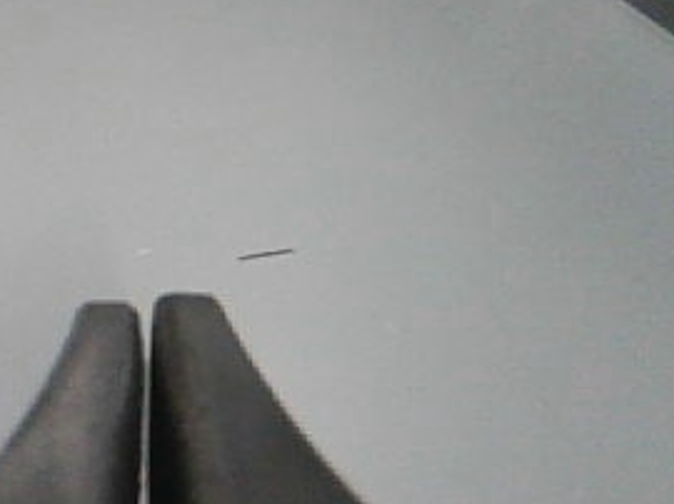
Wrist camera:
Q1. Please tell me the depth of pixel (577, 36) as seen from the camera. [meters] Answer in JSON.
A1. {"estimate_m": 2.60}

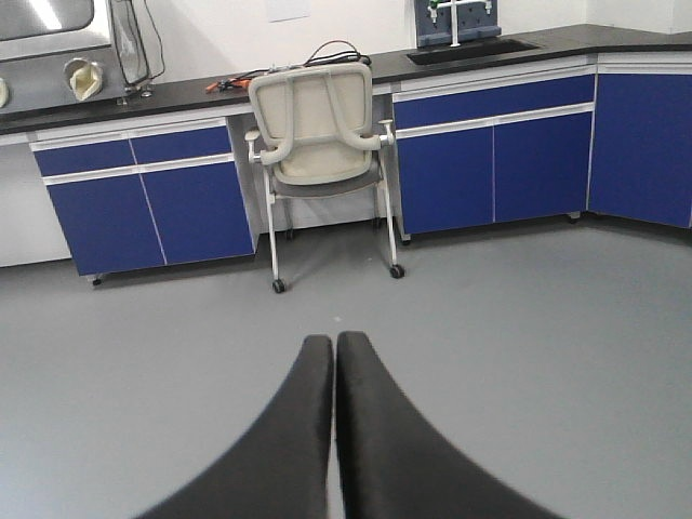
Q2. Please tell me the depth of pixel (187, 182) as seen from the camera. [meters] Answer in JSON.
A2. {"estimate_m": 2.17}

